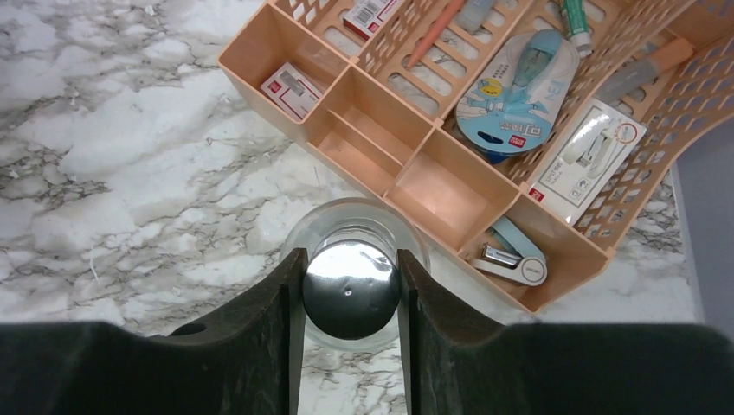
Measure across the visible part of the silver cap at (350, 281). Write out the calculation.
Actual size ≈ 3.1 cm
Endpoints: (350, 239), (350, 339)
Apparent size = 339 - 239 = 100 px
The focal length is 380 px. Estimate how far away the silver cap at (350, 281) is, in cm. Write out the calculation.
Depth = focal length * actual size / apparent size = 380 * 3.1 / 100 = 11.8 cm
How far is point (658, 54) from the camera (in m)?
0.368
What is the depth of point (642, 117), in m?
0.375
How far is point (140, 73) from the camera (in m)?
0.369
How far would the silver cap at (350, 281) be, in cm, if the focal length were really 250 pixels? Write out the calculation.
Depth = focal length * actual size / apparent size = 250 * 3.1 / 100 = 7.8 cm
